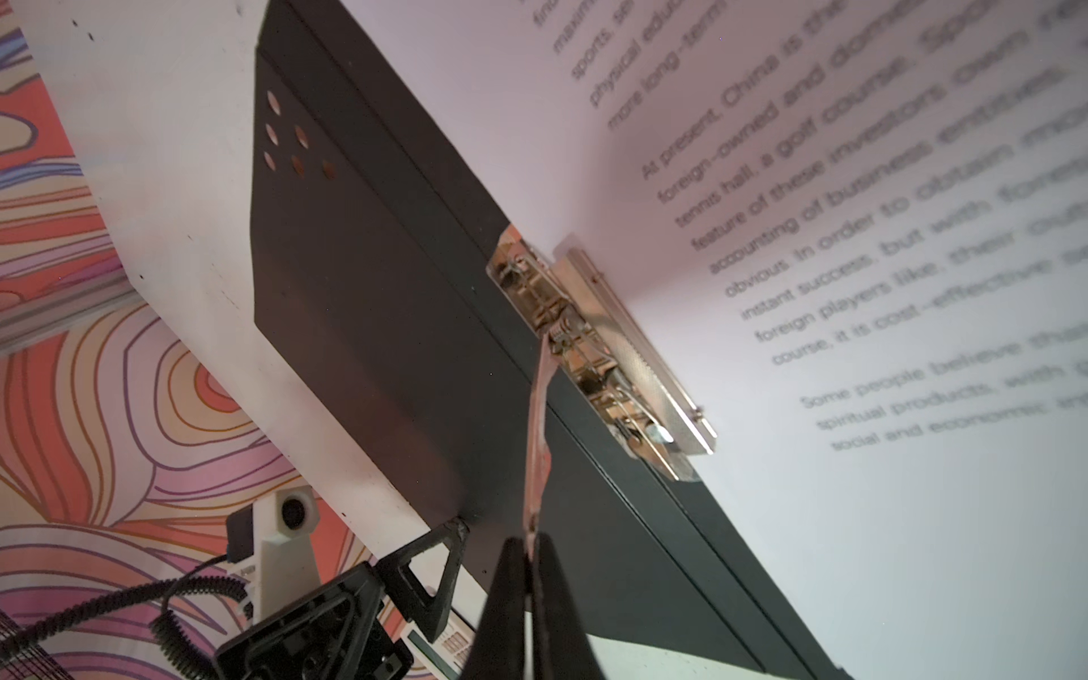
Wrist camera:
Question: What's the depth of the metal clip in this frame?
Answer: 12 centimeters

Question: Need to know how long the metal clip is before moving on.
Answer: 9 centimeters

